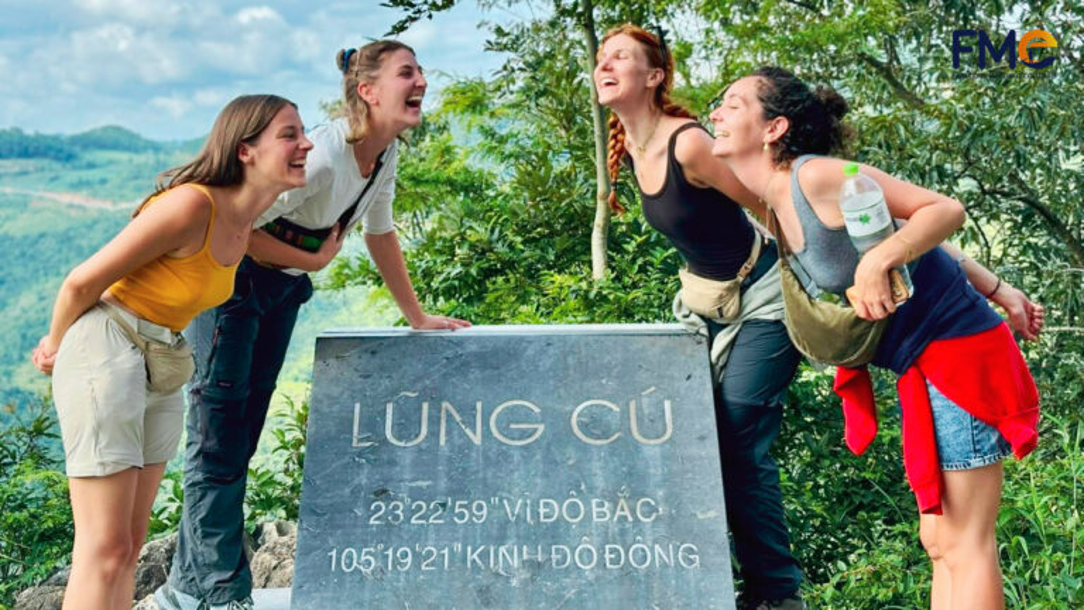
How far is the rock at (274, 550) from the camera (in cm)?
452.3
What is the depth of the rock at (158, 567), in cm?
463.3
